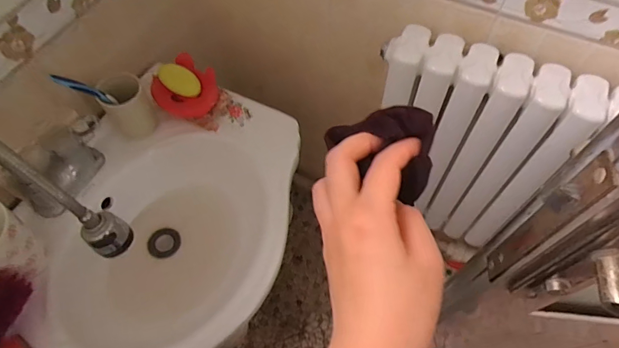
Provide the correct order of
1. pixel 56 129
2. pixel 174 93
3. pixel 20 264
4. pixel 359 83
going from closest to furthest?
pixel 20 264 → pixel 56 129 → pixel 174 93 → pixel 359 83

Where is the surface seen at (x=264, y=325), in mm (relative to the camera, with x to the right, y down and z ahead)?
(-141, 475, 1258)

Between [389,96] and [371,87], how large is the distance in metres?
0.184

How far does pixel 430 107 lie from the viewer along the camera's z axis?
718mm

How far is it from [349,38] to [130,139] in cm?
47.2

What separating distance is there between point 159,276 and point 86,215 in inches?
9.29

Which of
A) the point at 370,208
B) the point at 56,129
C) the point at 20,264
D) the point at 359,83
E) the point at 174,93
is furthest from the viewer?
the point at 359,83

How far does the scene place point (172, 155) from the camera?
74.7 cm

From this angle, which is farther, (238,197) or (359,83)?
(359,83)

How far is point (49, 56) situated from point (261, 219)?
0.405 meters

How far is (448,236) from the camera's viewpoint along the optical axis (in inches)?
43.71

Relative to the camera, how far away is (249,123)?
75.7cm

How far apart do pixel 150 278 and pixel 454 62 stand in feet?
2.054

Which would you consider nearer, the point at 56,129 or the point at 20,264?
the point at 20,264

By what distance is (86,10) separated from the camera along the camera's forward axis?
645mm

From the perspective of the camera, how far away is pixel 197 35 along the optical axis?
2.928 feet

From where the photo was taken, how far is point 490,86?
0.656m

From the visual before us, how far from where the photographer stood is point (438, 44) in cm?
69.8

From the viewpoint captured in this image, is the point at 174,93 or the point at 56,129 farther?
the point at 174,93

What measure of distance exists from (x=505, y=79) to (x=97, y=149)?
2.217ft

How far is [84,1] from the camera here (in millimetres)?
640

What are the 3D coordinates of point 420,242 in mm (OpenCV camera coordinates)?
(61, 38, 220)

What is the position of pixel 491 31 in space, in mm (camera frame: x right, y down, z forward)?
(311, -243, 686)
